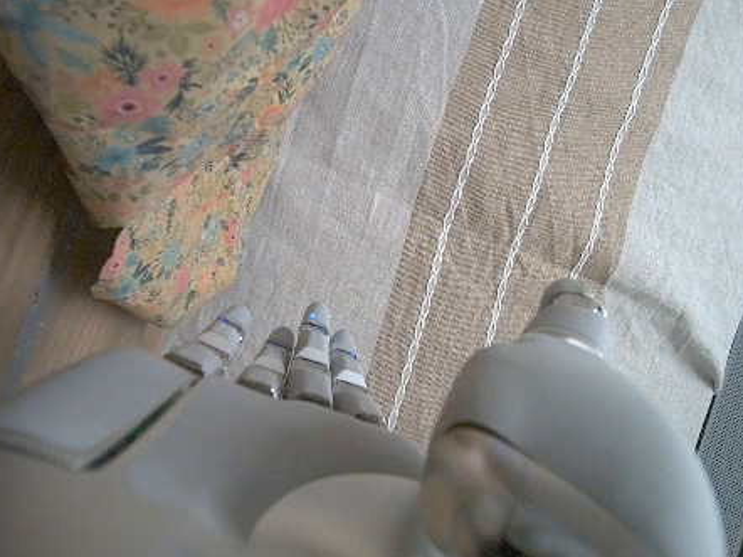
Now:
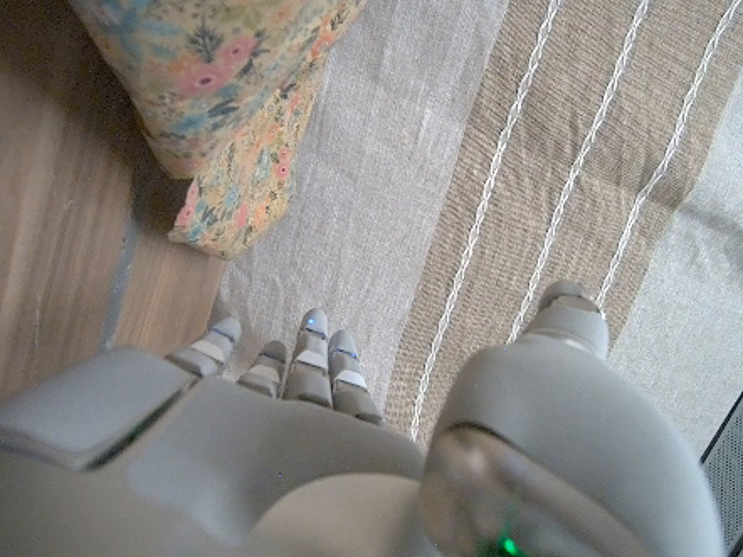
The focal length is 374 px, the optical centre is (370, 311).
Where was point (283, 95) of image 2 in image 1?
[233, 163]
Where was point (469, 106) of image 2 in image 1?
[415, 191]
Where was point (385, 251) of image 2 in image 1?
[338, 322]
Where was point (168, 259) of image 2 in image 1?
[94, 322]
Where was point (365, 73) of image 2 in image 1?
[319, 158]
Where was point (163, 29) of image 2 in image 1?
[73, 34]
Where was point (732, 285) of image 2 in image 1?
[663, 355]
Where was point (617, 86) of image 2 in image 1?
[543, 179]
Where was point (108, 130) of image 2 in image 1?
[29, 171]
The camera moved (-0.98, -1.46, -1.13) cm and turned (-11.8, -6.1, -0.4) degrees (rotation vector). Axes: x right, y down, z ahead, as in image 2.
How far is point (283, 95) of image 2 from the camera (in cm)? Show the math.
Match in image 1: (233, 163)
Lens distortion: small, but non-square pixels can throw off triangulation
Depth ≈ 30.2 cm
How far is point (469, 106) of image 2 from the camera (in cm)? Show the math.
Match in image 1: (415, 191)
Lens distortion: small, but non-square pixels can throw off triangulation
Depth ≈ 48.3 cm
